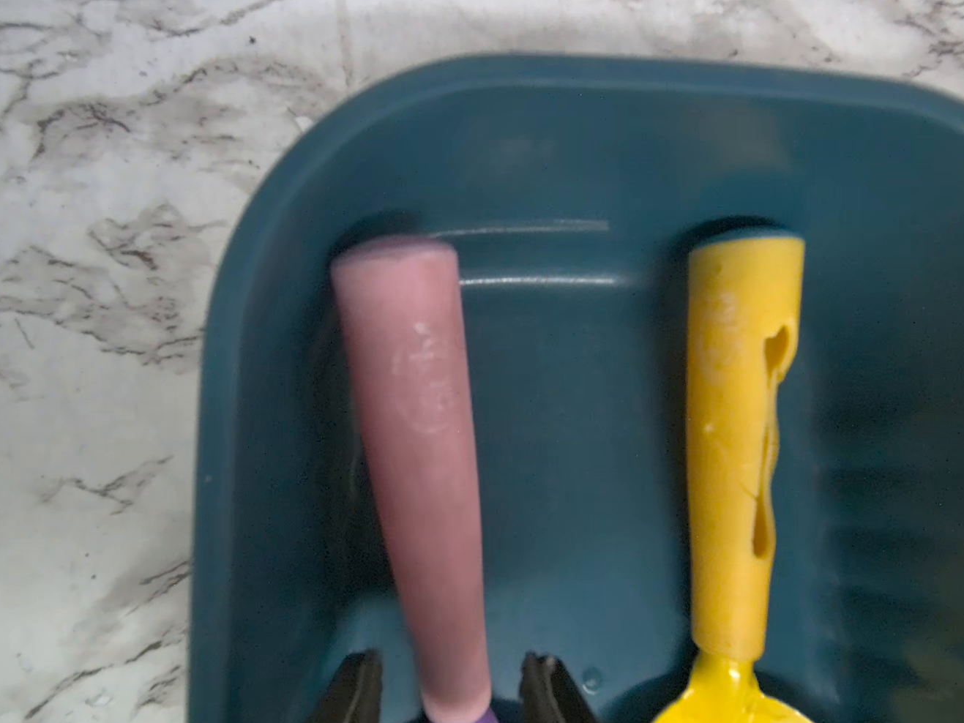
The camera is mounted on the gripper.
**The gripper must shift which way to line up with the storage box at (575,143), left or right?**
Right

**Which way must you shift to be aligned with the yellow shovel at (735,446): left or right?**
Right

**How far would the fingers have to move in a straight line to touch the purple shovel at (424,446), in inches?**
1.7 inches

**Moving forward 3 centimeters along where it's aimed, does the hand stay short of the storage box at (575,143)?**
Yes

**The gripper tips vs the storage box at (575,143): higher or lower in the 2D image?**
Lower

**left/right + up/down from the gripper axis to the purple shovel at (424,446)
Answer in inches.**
0.2 inches left, 1.5 inches up

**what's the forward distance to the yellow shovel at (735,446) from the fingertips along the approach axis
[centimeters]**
4.1 centimeters

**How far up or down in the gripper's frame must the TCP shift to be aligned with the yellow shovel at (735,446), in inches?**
0.9 inches up

